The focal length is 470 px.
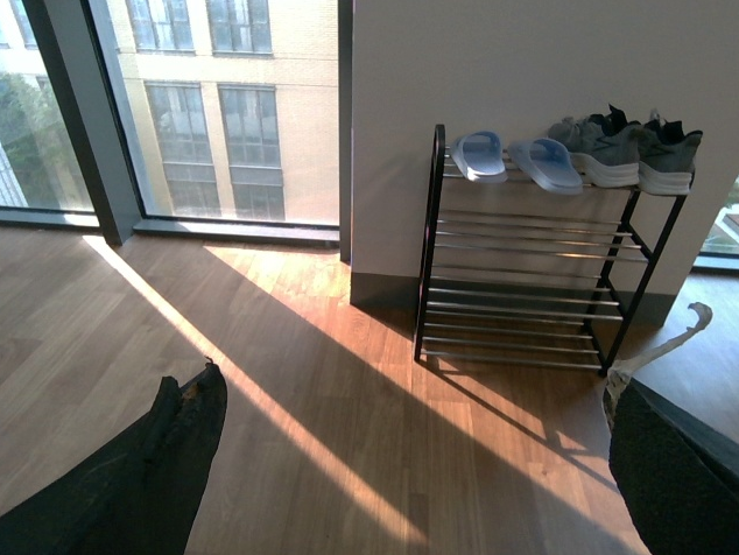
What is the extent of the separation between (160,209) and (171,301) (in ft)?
1.95

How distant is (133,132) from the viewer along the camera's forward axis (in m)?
1.62

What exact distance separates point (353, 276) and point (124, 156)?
977 millimetres

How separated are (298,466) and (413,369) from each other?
1.172 feet

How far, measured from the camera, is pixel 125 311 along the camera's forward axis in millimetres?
1289

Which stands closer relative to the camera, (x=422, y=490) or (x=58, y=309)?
(x=422, y=490)

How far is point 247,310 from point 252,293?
0.284 feet

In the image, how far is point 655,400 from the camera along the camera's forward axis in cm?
8.8

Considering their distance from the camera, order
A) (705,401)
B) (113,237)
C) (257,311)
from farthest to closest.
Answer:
(113,237) → (257,311) → (705,401)

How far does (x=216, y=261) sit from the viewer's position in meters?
1.51

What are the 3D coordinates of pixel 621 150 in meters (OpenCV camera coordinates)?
(0.447, -0.224, 0.822)

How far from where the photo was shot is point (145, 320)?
125.9 centimetres

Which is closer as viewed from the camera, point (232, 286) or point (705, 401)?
point (705, 401)

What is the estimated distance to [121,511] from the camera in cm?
6.5

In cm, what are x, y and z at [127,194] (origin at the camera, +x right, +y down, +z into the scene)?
(-86.8, -29.9, 166.2)

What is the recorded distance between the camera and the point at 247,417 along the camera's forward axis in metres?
0.97

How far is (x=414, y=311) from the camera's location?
51.14 inches

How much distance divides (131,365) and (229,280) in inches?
15.62

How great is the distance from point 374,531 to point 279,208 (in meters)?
1.21

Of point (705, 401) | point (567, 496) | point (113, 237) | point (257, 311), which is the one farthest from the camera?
point (113, 237)

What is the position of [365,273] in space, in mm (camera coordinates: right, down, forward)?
(-11, -11, 1280)

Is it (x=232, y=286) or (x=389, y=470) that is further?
(x=232, y=286)

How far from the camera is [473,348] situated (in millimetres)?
1169
